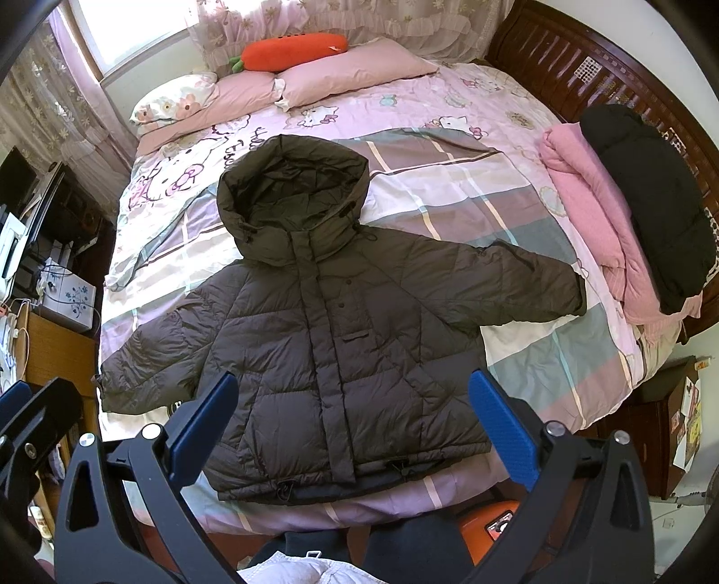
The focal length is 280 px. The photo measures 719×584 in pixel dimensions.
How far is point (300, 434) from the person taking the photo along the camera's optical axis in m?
0.463

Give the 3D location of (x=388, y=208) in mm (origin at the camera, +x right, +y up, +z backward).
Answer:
(83, 216, -670)

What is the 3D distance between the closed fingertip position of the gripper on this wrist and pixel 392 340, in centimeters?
42.5

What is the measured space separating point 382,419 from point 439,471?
17.3 centimetres

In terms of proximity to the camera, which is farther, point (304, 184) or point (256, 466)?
point (304, 184)

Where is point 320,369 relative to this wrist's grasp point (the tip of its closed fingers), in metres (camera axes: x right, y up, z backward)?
(-0.069, -0.113, -0.399)

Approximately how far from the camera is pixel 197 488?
1.469 ft

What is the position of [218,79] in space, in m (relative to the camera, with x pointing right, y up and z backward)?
(-0.678, 1.065, -0.929)

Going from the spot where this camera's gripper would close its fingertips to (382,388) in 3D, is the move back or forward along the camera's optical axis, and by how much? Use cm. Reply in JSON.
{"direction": "forward", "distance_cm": 37.2}

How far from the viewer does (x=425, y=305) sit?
1.842 feet

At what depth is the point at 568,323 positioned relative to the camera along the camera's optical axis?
1.796 ft

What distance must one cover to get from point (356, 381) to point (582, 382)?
1.853ft

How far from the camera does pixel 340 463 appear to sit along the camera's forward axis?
439 mm

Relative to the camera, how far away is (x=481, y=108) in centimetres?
86.3

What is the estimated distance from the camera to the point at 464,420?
1.485ft

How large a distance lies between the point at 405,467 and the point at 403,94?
1.236m

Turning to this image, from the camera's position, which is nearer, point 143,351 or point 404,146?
point 143,351

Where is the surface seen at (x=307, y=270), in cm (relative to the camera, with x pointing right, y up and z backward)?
(-10.5, 5.1, -59.7)

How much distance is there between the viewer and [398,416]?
470 mm

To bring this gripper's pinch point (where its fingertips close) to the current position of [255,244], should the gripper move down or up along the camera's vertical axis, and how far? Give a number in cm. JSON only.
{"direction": "up", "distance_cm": 14.5}

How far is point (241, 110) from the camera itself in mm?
903

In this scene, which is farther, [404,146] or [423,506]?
[404,146]

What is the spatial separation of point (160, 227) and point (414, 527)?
3.457ft

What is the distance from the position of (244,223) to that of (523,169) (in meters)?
0.856

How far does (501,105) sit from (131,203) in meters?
1.606
